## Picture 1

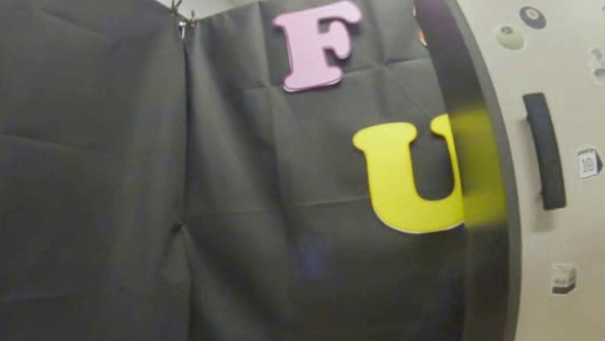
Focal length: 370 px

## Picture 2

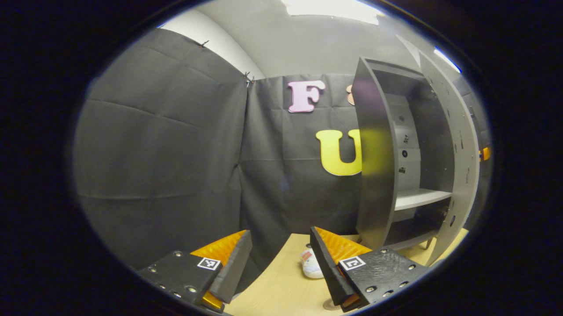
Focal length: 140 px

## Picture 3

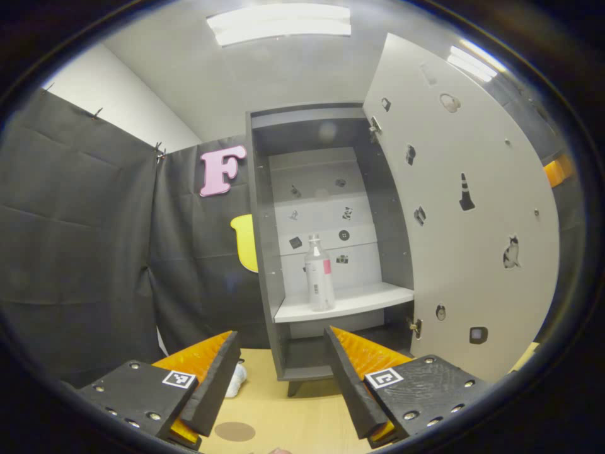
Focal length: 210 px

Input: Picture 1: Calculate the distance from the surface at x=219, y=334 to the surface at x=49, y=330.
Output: 51.7 centimeters.
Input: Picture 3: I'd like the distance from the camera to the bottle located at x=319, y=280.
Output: 45.7 centimeters.
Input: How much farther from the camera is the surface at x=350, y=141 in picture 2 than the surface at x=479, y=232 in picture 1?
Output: 26.0 centimeters.
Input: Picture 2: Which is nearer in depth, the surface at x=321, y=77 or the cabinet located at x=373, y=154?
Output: The cabinet located at x=373, y=154.
